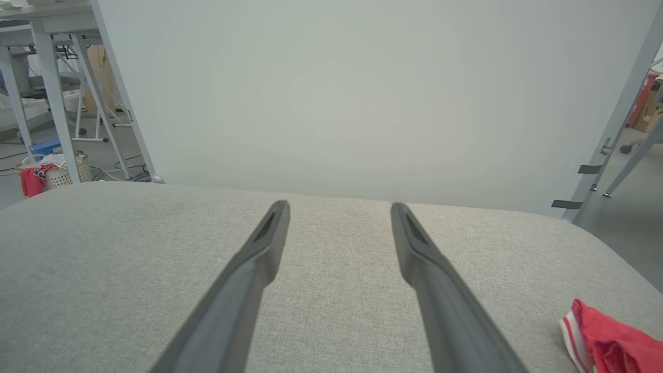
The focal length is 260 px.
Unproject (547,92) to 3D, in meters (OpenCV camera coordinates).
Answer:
(0.427, -0.184, 0.485)

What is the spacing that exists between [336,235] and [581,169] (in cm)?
58.0

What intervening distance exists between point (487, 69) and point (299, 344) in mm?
567

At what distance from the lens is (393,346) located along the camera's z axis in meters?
0.220

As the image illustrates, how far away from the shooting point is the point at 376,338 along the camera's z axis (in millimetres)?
226

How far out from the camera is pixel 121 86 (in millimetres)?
697

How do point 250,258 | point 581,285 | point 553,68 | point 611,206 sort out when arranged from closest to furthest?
point 250,258 < point 581,285 < point 553,68 < point 611,206

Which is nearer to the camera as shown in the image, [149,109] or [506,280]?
[506,280]

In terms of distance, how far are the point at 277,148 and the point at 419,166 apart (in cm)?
36.8

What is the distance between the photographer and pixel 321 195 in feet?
2.342

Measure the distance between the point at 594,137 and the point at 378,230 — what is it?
1.712 feet

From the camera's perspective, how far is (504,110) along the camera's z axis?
1.700ft

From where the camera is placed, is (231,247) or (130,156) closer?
(231,247)

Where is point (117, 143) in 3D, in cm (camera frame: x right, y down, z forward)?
(-115.8, -23.1, 134.5)

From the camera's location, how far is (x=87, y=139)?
6.518ft

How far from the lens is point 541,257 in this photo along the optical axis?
1.058 feet

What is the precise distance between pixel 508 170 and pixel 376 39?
41.3cm

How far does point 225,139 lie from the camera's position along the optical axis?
704 millimetres

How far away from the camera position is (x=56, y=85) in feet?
3.332

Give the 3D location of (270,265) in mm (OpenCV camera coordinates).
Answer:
(-20, 26, 84)

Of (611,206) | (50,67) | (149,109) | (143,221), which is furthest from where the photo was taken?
(611,206)

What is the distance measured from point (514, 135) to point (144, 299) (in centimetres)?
69.0

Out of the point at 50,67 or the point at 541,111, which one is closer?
the point at 541,111
